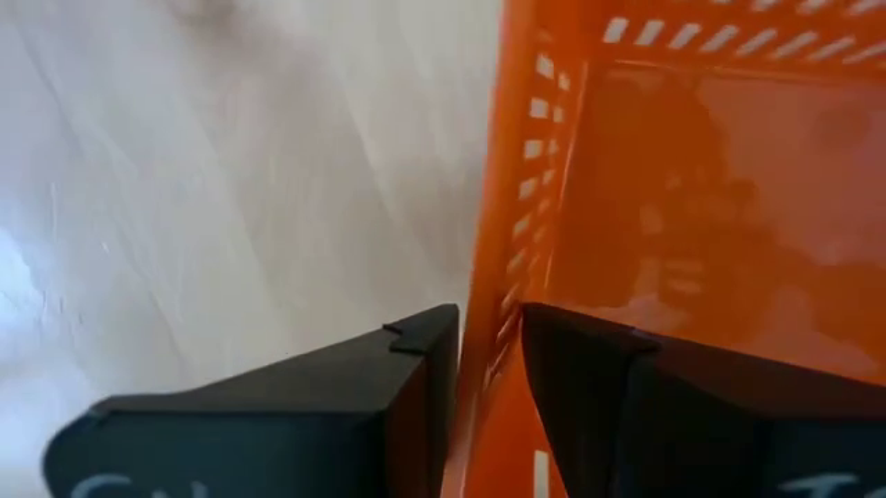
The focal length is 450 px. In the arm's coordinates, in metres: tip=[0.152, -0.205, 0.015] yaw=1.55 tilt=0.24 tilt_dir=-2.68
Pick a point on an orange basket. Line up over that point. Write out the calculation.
Orange basket: at (684, 219)
Where the gripper would land: (488, 331)
Gap right in the image ~ 0.053 m
Gap up in the image ~ 0.026 m
Image right, in the arm's axes = (cos(yaw), sin(yaw)) = (cos(1.55), sin(1.55)) = (0.021, 1.000)
Image up, in the arm's axes = (-sin(yaw), cos(yaw)) = (-1.000, 0.021)
Move = gap right * image right + gap up * image up = 0.053 * (0.021, 1.000) + 0.026 * (-1.000, 0.021) = (-0.025, 0.054) m
Goal = tip + move = (0.152, -0.205) + (-0.025, 0.054) = (0.127, -0.151) m
Length of the move = sqrt((-0.025)**2 + 0.054**2) = 0.060 m
Lined up already (within 0.02 m)? 0.060 >= 0.02, so no
